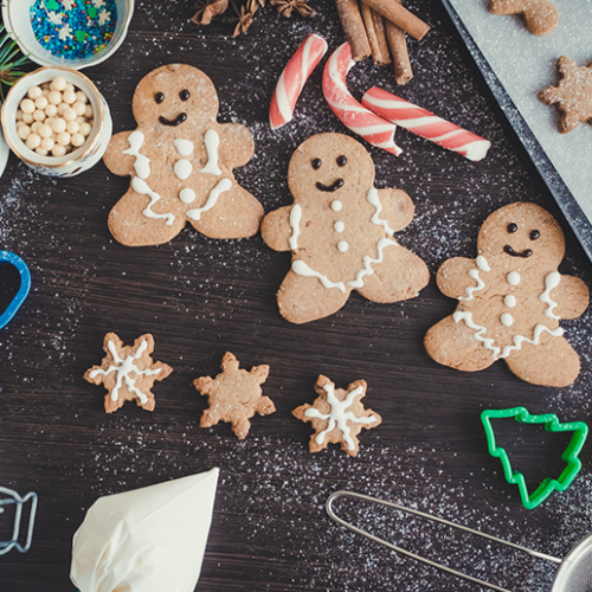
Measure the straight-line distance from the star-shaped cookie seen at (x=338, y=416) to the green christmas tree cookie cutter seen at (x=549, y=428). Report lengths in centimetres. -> 10.9 cm
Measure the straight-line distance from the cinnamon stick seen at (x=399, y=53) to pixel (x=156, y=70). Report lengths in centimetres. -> 12.6 cm
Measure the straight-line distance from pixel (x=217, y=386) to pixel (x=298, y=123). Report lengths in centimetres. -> 14.5 cm
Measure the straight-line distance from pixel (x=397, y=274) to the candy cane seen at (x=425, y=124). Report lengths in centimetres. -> 7.7 cm
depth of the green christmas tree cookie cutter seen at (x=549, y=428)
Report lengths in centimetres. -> 34.2 cm
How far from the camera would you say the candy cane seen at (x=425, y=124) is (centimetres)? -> 33.9 cm
